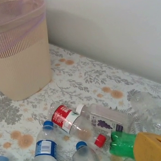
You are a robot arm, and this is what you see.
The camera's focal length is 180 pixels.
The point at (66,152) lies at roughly 497 mm from the camera.
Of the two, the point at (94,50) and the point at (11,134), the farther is the point at (94,50).
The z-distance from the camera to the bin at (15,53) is 506 mm.
